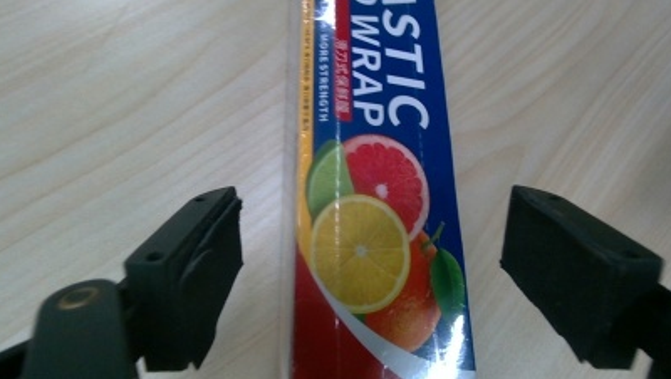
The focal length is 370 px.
distance from camera to the box near (x=376, y=235) (inches) ... 4.2
point (x=482, y=195) → the box near (x=376, y=235) length (inches) ... 3.5
point (x=405, y=203) depth (inches) ... 4.3
sensor-to-point (x=482, y=195) distance (inches) ... 6.8
nearest pick (point (x=187, y=138), point (x=343, y=282)) ... point (x=343, y=282)
viewer distance to point (x=26, y=183) (inches) ... 5.4
